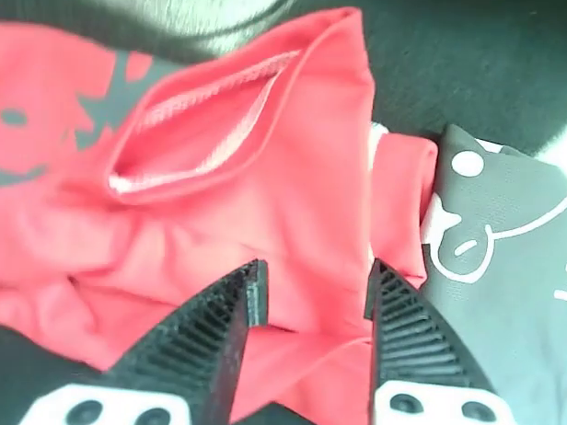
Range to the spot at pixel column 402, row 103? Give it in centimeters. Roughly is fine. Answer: Roughly 18 centimeters
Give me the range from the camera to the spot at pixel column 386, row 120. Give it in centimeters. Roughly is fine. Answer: Roughly 18 centimeters
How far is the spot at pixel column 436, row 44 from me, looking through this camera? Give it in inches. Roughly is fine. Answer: Roughly 7 inches
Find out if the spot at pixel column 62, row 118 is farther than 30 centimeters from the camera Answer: No
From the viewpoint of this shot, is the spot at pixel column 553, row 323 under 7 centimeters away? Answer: No
